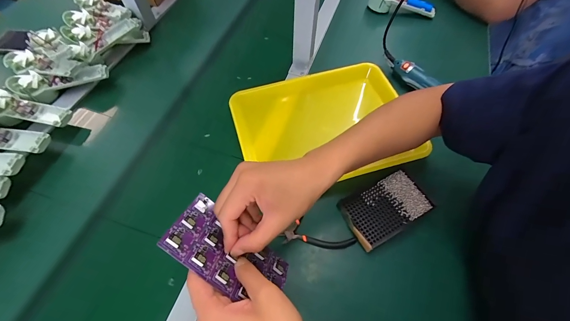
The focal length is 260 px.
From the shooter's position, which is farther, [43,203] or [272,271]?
[43,203]

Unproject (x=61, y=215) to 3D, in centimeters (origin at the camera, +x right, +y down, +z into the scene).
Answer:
(-38.7, 9.5, 45.2)

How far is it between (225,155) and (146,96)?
25.2 cm

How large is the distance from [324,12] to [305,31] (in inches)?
12.07

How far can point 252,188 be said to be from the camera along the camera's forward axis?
24.8 centimetres

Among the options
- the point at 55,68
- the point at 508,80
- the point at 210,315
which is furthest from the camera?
the point at 55,68

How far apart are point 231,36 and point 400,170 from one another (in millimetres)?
519

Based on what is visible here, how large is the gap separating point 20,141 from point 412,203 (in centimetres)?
70.4

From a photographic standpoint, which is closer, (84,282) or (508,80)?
(508,80)

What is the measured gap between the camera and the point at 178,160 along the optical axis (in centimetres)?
52.1

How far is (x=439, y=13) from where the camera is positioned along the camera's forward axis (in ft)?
2.227

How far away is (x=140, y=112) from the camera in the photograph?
579 millimetres

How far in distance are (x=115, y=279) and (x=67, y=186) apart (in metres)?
0.194

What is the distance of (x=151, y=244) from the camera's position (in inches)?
18.48

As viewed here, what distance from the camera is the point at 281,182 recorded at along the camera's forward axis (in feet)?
0.865

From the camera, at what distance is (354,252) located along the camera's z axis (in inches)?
16.38

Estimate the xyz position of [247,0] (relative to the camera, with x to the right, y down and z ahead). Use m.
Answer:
(-0.082, -0.348, 0.568)

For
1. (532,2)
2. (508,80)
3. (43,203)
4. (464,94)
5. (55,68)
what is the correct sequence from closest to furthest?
1. (508,80)
2. (464,94)
3. (43,203)
4. (55,68)
5. (532,2)

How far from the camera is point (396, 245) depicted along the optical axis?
1.340ft

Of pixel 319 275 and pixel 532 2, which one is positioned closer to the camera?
pixel 319 275

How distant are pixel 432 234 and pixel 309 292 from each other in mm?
205

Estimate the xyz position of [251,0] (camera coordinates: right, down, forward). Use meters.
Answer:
(-0.074, -0.346, 0.566)

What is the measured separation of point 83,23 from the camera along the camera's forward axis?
63.1 cm
